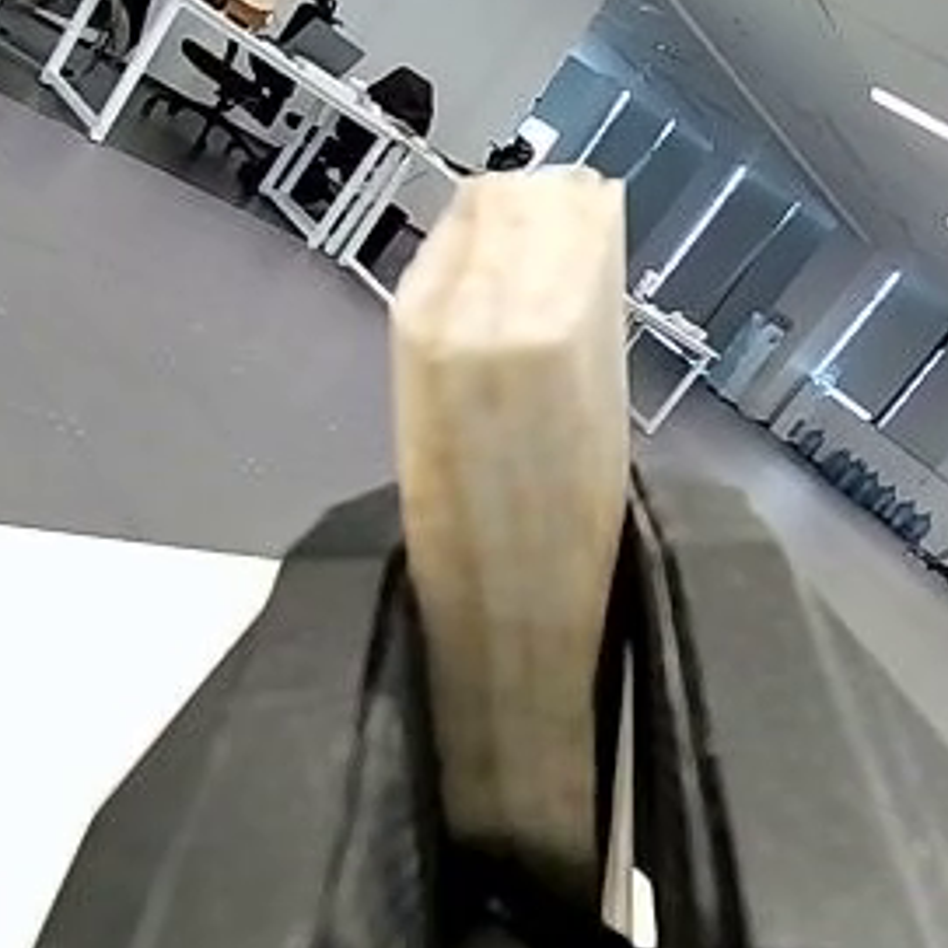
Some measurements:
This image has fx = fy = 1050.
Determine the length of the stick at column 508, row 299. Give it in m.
0.05 meters.

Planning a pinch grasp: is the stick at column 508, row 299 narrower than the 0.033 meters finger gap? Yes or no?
Yes.

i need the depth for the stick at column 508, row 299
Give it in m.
0.07 meters.

